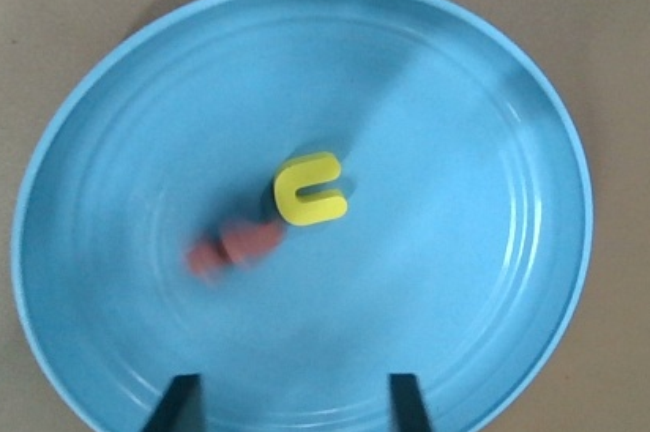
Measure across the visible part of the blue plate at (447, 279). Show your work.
True size ~ 19.3 cm
Edge pixels: (42, 362), (560, 103)
Size in the image = sqrt((560 - 42)**2 + (362 - 103)**2) = 579 px
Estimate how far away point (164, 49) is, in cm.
18.4
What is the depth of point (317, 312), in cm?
23.8
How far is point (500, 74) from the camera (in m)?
0.200
